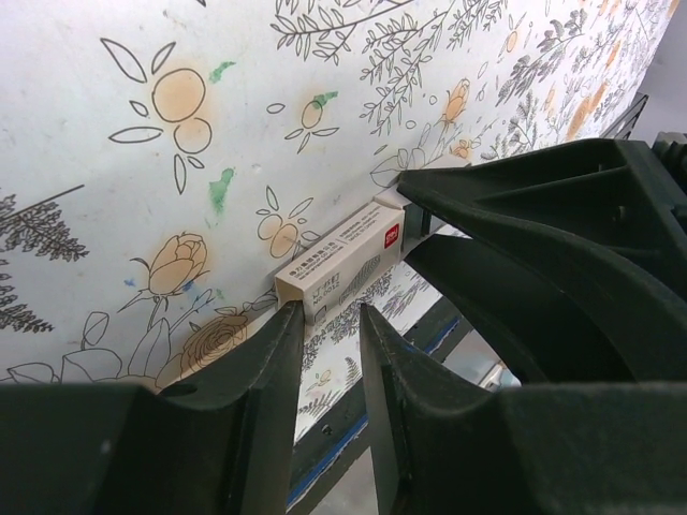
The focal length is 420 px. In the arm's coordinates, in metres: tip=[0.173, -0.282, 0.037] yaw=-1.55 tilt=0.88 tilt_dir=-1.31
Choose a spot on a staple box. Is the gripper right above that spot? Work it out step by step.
Staple box: at (327, 276)
Going straight down, the gripper lands at: (321, 305)
Offset right in the picture: about 0.003 m
Offset up in the picture: about 0.012 m
Picture right, in the arm's axes = (cos(yaw), sin(yaw)) = (cos(-1.55), sin(-1.55)) = (0.021, -1.000)
Picture up, in the arm's axes = (-sin(yaw), cos(yaw)) = (1.000, 0.021)
Move = offset right * picture right + offset up * picture up = 0.003 * (0.021, -1.000) + 0.012 * (1.000, 0.021) = (0.012, -0.003) m
Target = tip + move = (0.173, -0.282) + (0.012, -0.003) = (0.185, -0.285) m
Length of the move = sqrt(0.012^2 + (-0.003)^2) = 0.012 m
Lined up (within 0.02 m)? 0.012 < 0.02, so yes
